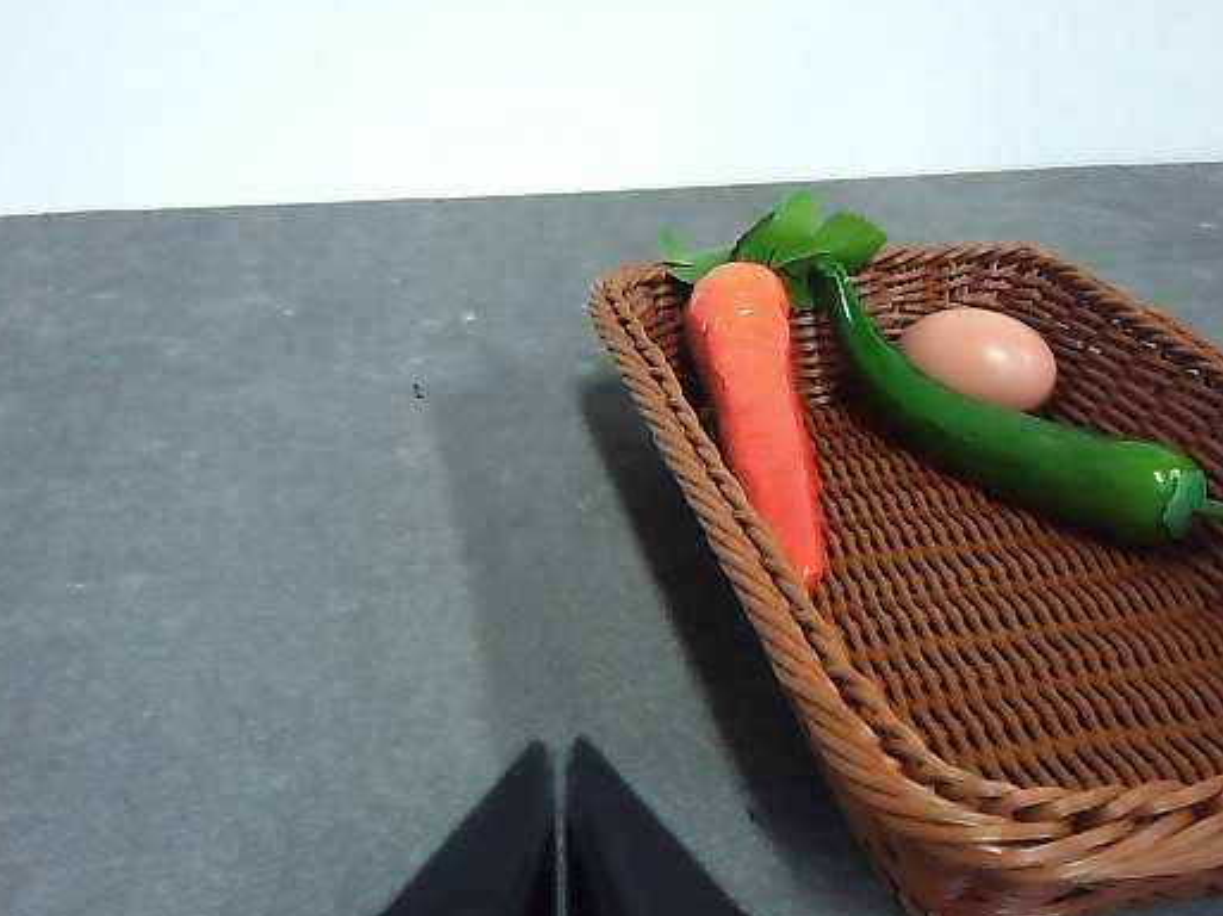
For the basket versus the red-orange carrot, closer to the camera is the basket.
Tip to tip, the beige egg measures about 57 millimetres.
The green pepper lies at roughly 368 millimetres from the camera.
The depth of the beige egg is 406 millimetres.
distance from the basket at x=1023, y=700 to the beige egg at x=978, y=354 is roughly 158 millimetres
